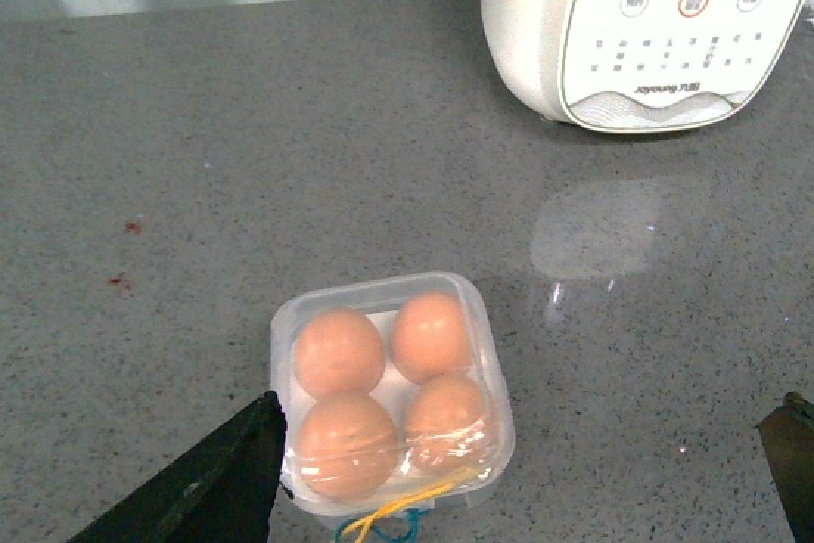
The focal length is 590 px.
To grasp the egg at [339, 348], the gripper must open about 1.5 inches.
